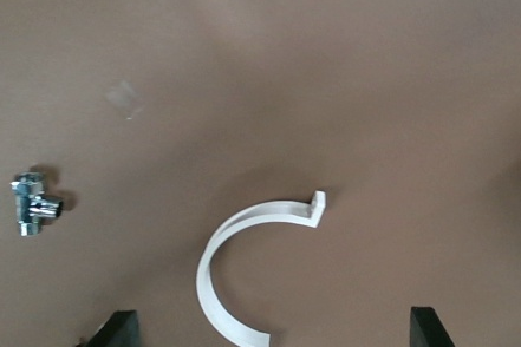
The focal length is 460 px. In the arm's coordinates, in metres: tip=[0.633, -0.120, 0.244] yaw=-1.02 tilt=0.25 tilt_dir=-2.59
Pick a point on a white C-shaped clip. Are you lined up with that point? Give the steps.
White C-shaped clip: at (208, 281)
Where the gripper would land: (293, 119)
Offset right in the image ≈ -0.088 m
Offset up in the image ≈ -0.163 m
Image right, in the arm's axes = (cos(yaw), sin(yaw)) = (cos(-1.02), sin(-1.02)) = (0.523, -0.852)
Image up, in the arm's axes = (-sin(yaw), cos(yaw)) = (0.852, 0.523)
Move = offset right * image right + offset up * image up = -0.088 * (0.523, -0.852) + (-0.163) * (0.852, 0.523) = (-0.185, -0.010) m
Target = tip + move = (0.633, -0.120) + (-0.185, -0.010) = (0.448, -0.130) m
Length of the move = sqrt((-0.185)^2 + (-0.010)^2) = 0.185 m
Lined up (within 0.02 m)? 0.185 >= 0.02, so no
